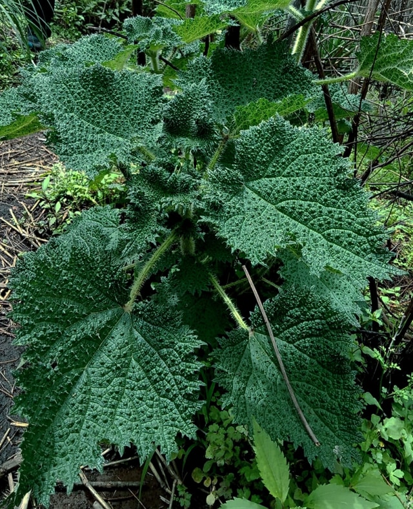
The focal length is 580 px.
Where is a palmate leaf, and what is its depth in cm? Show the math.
Location: (95, 363)
Opposite edges: (77, 223), (100, 466)
Size in pixels = sqrt((100 - 77)^2 + (466 - 223)^2) = 244 px
Actual size ≈ 26.7 cm
Distance from the camera = focal length * actual size / size in pixels = 580 * 26.7 / 244 = 63.5 cm
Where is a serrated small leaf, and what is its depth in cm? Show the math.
Location: (271, 464)
Opposite edges: (254, 419), (284, 500)
Size in pixels = sqrt((284 - 254)^2 + (500 - 419)^2) = 86 px
Actual size ≈ 10.2 cm
Distance from the camera = focal length * actual size / size in pixels = 580 * 10.2 / 86 = 68.8 cm
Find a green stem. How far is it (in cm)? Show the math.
Location: (148, 270)
Opposite edges: (124, 309), (173, 231)
Size in pixels = sqrt((173 - 124)^2 + (309 - 231)^2) = 92 px
Actual size ≈ 11.0 cm
Distance from the camera = focal length * actual size / size in pixels = 580 * 11.0 / 92 = 69.3 cm
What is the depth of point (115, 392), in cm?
62.5
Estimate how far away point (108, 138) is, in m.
0.655
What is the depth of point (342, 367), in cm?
65.9
